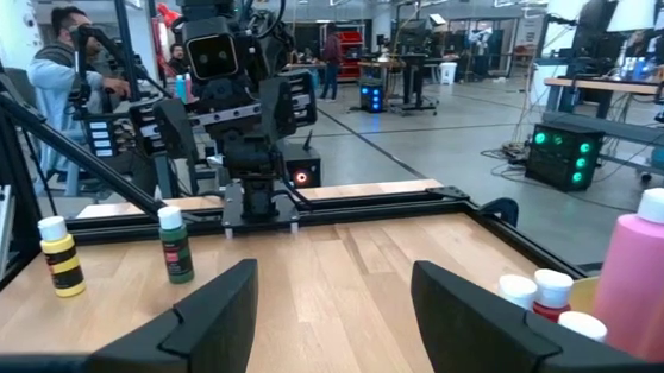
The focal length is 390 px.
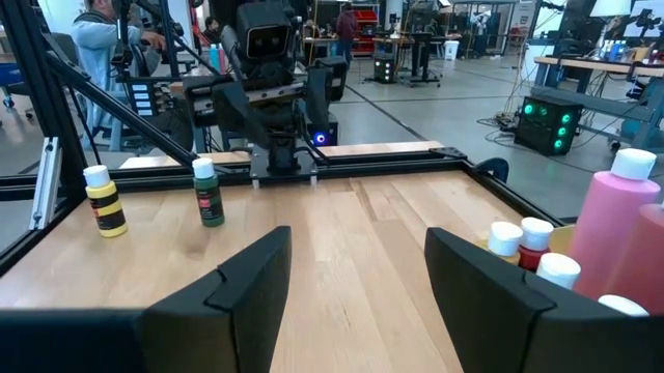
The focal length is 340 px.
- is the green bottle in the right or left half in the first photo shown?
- Left.
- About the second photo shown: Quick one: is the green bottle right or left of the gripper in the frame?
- Left.
